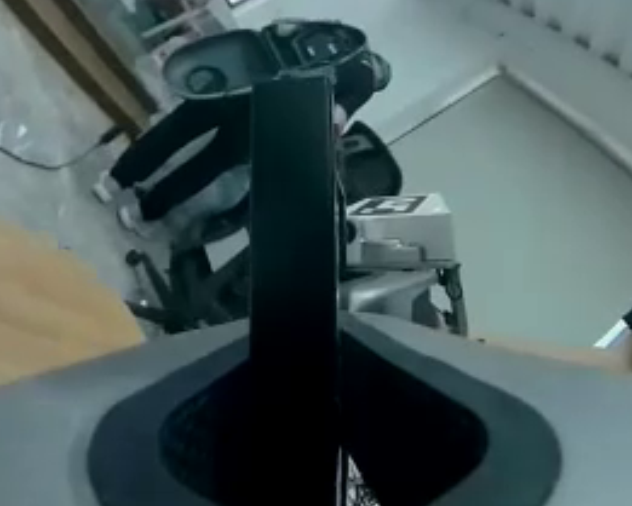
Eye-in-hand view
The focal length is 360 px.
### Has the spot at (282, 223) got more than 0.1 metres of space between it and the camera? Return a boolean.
false

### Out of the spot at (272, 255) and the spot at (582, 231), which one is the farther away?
the spot at (582, 231)

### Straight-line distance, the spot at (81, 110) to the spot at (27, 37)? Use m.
0.47 metres

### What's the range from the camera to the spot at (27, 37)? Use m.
1.28 metres

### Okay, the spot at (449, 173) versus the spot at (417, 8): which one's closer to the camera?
the spot at (449, 173)

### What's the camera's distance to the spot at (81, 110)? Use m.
1.60 metres

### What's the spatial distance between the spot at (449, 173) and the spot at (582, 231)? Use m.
0.87 metres

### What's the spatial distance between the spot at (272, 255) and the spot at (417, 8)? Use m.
3.37 metres

